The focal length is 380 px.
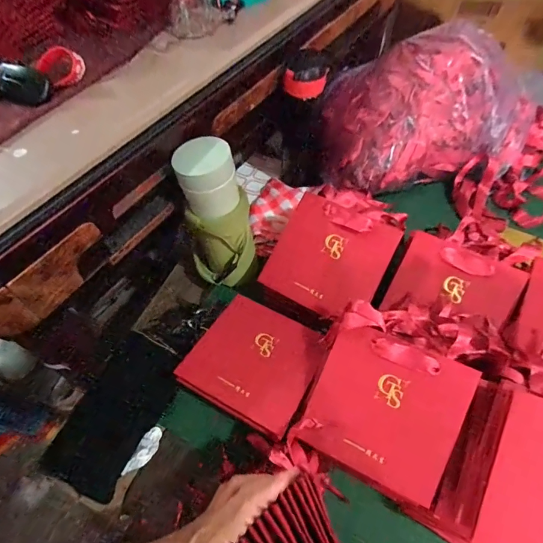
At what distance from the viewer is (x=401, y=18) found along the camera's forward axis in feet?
3.217

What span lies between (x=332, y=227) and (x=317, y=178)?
9.10 inches

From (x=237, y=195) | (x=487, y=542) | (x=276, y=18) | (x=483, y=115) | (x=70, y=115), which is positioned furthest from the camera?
(x=483, y=115)

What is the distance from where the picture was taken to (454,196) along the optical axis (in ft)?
2.170

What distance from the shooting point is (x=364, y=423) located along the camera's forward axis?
0.383 metres

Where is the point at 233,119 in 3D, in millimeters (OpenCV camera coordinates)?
(-52, -202, 509)

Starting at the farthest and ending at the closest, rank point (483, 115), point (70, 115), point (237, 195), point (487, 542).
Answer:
point (483, 115) → point (237, 195) → point (70, 115) → point (487, 542)

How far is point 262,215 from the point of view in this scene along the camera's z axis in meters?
0.622

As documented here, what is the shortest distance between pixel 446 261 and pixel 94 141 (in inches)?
16.93

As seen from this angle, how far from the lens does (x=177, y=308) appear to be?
1.959 feet

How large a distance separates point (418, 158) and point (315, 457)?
0.473 m

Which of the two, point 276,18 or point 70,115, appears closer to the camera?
point 70,115

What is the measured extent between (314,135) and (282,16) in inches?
7.19

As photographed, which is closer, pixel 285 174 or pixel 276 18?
pixel 276 18

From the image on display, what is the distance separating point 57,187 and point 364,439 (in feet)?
1.270

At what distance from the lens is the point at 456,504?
34.6cm

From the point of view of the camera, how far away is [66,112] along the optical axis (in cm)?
39.4

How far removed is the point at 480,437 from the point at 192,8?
22.95 inches

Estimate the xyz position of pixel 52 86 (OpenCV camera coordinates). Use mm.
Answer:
(-235, -197, 403)

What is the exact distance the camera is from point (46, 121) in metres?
0.387

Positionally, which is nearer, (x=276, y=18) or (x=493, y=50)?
(x=276, y=18)

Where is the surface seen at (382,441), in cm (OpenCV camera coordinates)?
(11.1, 17.1, 37.5)

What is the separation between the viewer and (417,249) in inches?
19.40
